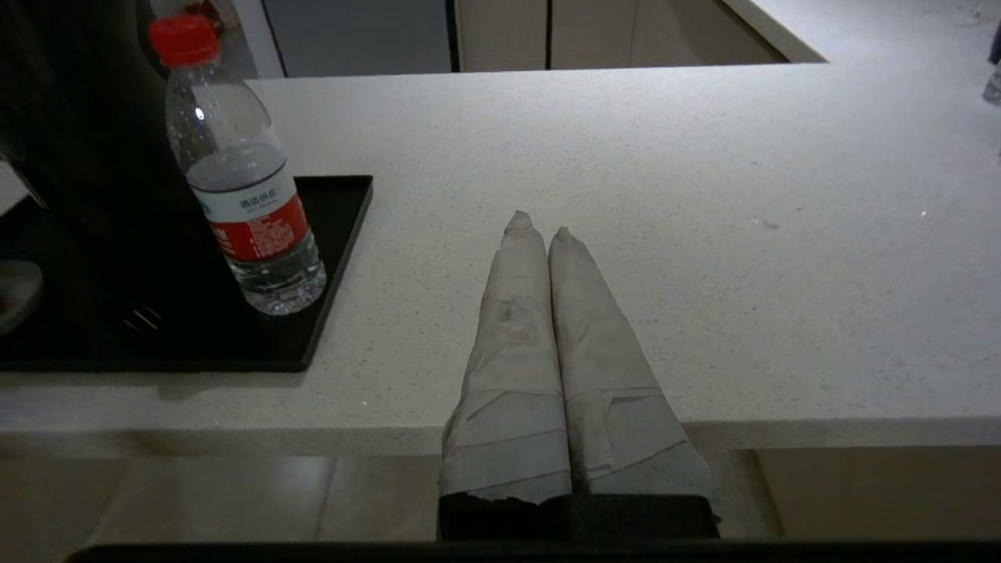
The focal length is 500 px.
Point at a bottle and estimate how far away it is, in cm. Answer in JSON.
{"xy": [220, 131], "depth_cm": 29.7}
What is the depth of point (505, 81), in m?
0.714
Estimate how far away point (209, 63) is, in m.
0.285
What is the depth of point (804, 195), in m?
0.493
